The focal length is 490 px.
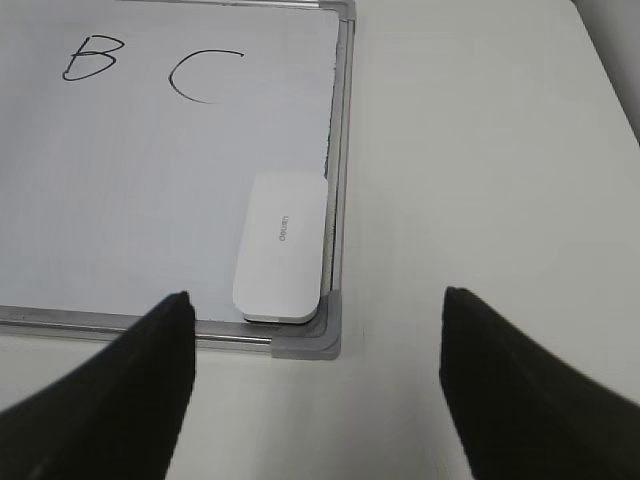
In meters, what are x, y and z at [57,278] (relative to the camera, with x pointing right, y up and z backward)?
(-0.204, -0.044, -0.380)

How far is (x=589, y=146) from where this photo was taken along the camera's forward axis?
18.56 inches

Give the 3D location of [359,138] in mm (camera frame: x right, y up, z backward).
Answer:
(36, 82, -481)

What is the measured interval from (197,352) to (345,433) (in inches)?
4.61

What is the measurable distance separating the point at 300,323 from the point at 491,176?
0.23m

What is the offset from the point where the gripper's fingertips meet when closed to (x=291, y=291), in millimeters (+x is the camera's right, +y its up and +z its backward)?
(-21, -25, -233)

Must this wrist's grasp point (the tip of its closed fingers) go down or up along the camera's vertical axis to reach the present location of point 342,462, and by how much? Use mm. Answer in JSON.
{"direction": "down", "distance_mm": 124}

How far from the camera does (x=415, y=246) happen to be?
1.325 ft

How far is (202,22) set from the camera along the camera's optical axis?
587mm

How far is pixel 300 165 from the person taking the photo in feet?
1.47

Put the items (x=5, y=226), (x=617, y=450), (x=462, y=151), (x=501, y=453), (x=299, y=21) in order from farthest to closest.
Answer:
(x=299, y=21)
(x=462, y=151)
(x=5, y=226)
(x=501, y=453)
(x=617, y=450)

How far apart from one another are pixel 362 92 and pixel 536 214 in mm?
217

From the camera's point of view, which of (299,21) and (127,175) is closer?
(127,175)

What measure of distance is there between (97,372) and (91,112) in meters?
0.47

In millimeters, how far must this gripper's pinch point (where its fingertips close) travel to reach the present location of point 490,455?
47

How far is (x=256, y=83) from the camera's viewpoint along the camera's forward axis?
20.46 inches

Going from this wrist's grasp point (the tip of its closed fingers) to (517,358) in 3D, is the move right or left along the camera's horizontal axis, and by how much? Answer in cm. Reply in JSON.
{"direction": "right", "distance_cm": 3.5}

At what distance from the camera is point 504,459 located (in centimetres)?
8.8

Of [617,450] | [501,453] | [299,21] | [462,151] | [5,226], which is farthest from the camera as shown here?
[299,21]

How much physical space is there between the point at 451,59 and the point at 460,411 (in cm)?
51.3

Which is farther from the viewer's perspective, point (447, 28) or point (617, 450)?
point (447, 28)

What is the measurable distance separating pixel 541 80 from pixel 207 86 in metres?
0.36

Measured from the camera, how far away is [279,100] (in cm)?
50.3

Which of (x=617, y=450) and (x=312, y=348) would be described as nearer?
(x=617, y=450)

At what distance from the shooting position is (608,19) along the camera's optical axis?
0.58 metres

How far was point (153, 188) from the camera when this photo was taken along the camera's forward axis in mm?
434

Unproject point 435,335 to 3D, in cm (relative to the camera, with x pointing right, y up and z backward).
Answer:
(8.2, -8.2, -35.7)
